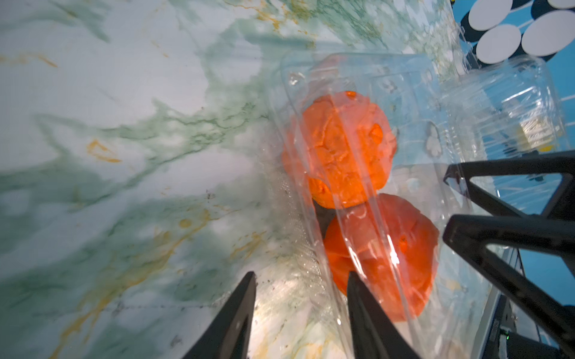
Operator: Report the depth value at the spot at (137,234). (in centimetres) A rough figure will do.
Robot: 9 cm
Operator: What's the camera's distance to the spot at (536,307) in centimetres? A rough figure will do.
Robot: 8 cm
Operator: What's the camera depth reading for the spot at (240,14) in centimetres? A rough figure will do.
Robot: 14 cm
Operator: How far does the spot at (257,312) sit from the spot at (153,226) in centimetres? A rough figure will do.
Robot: 7 cm
